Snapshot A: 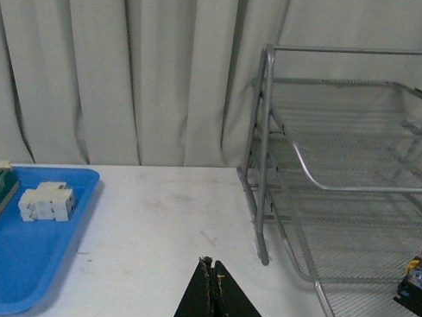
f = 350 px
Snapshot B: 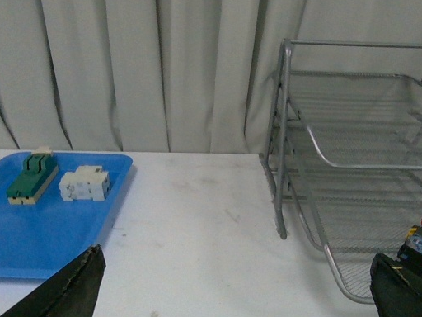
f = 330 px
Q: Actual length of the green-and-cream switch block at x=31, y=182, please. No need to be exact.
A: 120 mm.
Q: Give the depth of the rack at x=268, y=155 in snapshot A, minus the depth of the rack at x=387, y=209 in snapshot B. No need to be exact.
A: -89 mm.
